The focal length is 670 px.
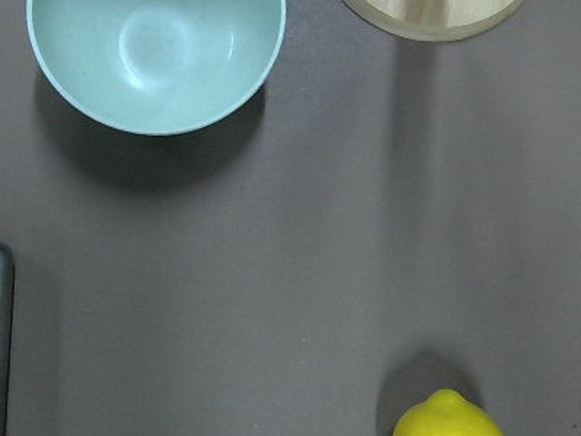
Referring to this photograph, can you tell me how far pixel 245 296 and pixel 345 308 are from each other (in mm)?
59

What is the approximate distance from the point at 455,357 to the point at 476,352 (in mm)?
14

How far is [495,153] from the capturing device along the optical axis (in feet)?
1.36

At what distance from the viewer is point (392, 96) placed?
16.21 inches

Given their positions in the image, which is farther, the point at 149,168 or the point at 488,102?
the point at 488,102

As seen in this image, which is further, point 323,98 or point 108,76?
point 323,98

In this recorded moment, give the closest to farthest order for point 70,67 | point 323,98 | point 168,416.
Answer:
point 70,67, point 168,416, point 323,98

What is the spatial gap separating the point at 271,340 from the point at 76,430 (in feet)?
0.39

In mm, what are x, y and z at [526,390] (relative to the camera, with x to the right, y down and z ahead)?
(137, 100, 406)

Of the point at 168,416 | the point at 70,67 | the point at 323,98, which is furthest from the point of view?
the point at 323,98

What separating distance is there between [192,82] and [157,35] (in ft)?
0.12

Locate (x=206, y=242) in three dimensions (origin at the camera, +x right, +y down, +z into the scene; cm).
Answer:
(-4.9, 1.4, 39.1)

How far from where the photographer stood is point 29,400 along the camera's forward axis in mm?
372

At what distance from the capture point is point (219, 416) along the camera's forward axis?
0.38 m

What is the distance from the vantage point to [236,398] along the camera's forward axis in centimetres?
38.6

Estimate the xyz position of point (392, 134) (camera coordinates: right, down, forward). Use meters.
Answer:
(0.062, -0.050, 0.410)

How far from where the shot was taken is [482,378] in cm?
40.3

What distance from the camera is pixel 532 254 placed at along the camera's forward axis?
0.41 m

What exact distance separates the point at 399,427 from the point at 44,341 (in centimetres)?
20.0

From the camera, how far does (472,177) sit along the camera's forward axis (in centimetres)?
41.3

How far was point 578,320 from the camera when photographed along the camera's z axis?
0.41 m

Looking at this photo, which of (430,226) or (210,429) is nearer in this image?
(210,429)

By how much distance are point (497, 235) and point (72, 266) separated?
251mm
